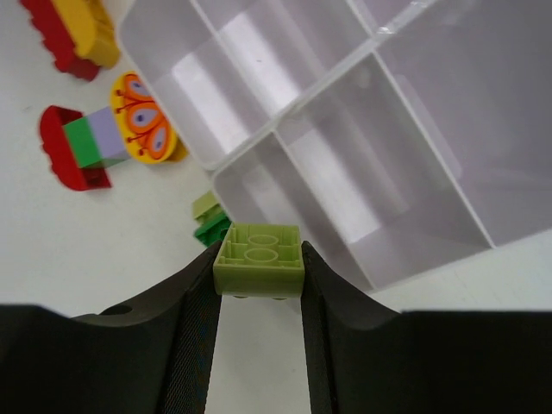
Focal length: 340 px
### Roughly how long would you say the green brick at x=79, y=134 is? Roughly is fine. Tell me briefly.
Roughly 34 mm at its longest.

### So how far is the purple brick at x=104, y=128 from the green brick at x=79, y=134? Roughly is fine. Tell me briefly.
Close to 19 mm.

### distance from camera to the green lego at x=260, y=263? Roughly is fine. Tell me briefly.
Roughly 119 mm from the viewpoint.

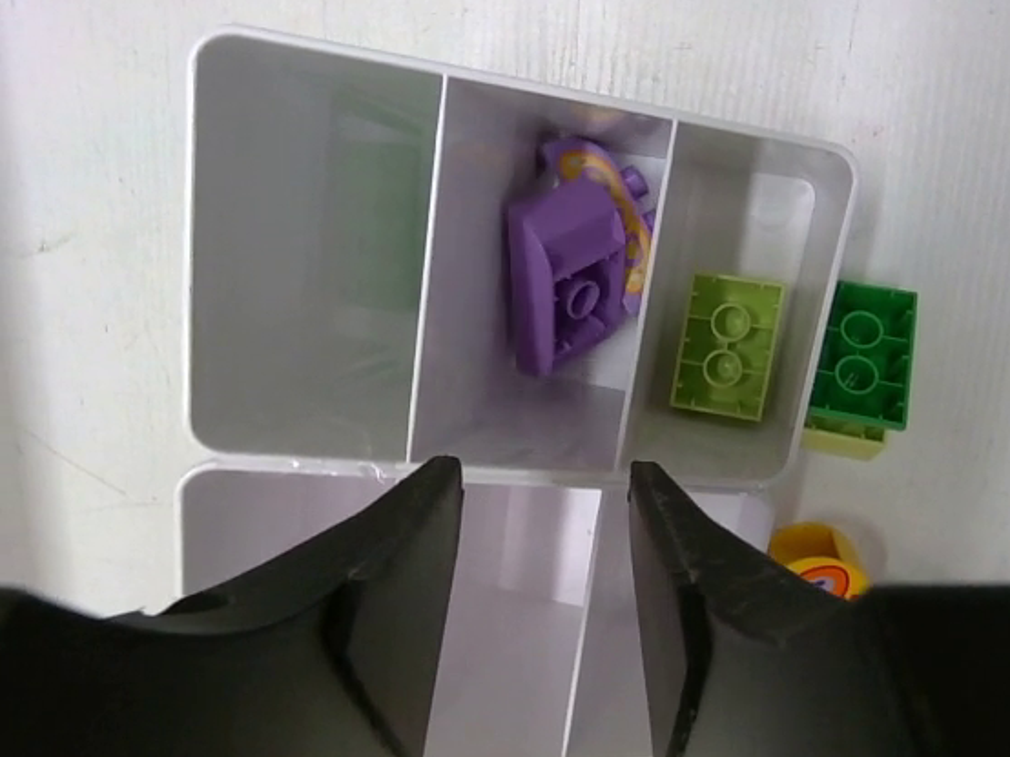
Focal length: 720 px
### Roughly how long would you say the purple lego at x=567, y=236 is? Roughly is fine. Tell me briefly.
Roughly 56 mm at its longest.

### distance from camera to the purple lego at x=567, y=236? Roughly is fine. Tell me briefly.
Roughly 215 mm from the viewpoint.

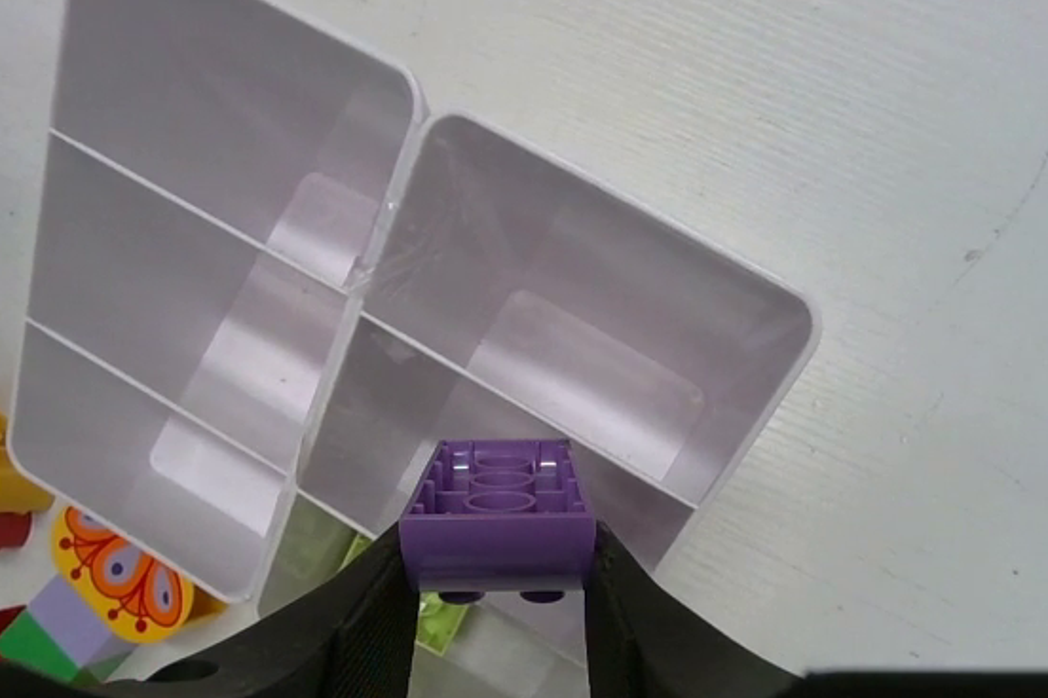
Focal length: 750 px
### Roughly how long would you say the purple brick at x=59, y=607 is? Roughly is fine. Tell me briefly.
Roughly 35 mm at its longest.

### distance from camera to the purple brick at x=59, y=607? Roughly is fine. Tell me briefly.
Roughly 272 mm from the viewpoint.

